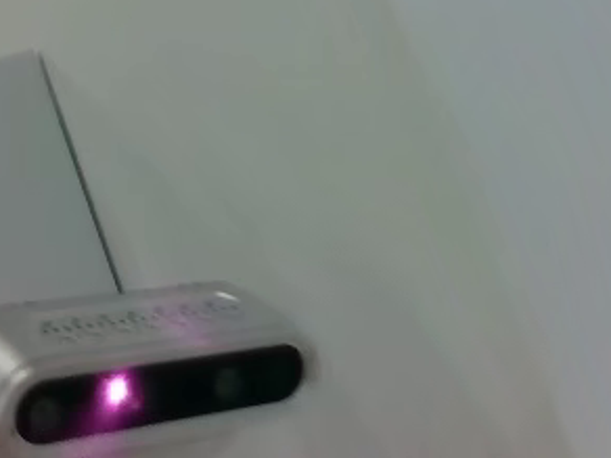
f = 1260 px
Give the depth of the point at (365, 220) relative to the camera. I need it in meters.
1.252
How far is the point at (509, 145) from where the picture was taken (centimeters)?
80.2
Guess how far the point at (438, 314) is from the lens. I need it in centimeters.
119.0
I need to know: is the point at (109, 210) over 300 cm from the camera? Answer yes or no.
No
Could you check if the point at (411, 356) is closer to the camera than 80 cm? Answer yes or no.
No
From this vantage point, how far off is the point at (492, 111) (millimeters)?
805
